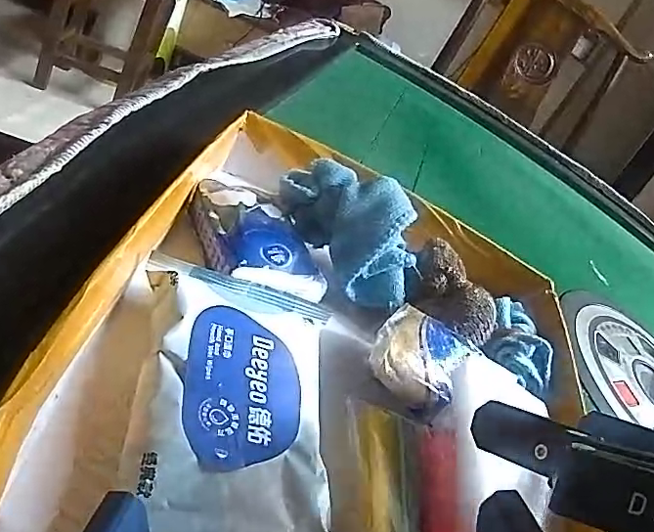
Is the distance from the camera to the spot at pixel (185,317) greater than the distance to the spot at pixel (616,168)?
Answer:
No.
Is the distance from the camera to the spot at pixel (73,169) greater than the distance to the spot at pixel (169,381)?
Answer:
Yes.
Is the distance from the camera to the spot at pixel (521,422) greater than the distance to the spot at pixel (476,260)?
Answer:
No.
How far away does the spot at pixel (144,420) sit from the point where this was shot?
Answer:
About 191 mm.
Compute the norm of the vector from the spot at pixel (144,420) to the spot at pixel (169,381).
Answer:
About 18 mm.
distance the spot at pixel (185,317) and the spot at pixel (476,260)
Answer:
About 219 mm.
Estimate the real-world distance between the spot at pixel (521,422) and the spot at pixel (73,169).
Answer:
About 238 mm.
